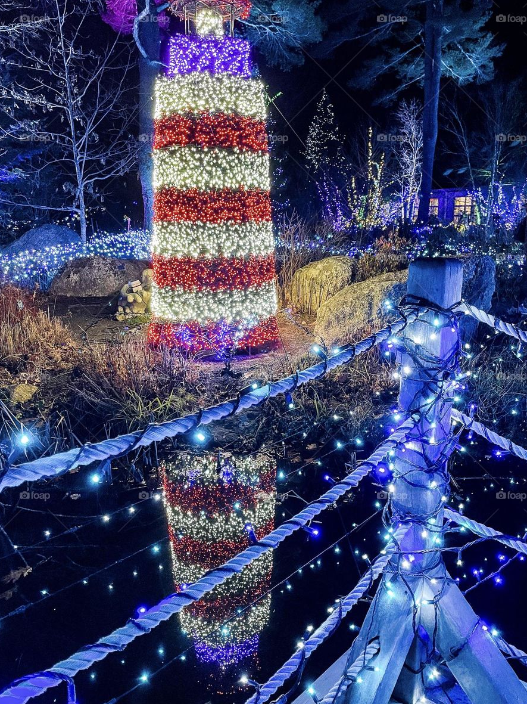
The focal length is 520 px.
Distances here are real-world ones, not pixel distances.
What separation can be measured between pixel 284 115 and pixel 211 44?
639 inches

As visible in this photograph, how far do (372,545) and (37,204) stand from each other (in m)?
18.0

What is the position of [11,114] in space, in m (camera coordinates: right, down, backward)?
(-6.61, -6.22, -13.35)

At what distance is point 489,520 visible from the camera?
3948mm

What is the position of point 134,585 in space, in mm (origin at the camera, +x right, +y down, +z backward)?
(-803, 1444, -3228)

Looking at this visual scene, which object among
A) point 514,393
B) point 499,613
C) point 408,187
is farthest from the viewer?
point 408,187

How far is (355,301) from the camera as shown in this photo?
23.0 ft

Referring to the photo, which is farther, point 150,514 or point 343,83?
point 343,83

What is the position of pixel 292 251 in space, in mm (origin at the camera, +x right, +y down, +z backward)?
(521, -1842, -9388)

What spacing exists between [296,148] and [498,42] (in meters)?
8.26

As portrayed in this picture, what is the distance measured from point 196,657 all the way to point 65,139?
19.2 meters

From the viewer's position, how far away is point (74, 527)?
382 centimetres

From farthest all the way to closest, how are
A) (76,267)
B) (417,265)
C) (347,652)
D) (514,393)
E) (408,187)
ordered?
1. (408,187)
2. (76,267)
3. (514,393)
4. (347,652)
5. (417,265)

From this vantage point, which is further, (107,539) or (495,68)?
(495,68)

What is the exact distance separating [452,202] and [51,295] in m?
20.8

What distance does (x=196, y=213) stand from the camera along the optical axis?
6.25m

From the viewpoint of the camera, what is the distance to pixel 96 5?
15653 millimetres

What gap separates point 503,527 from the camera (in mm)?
3857

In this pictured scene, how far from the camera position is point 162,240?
6432 millimetres

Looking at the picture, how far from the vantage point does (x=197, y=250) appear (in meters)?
6.30

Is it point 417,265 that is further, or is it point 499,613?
point 499,613

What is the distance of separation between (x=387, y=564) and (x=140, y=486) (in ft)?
9.40

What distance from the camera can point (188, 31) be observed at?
6657 millimetres
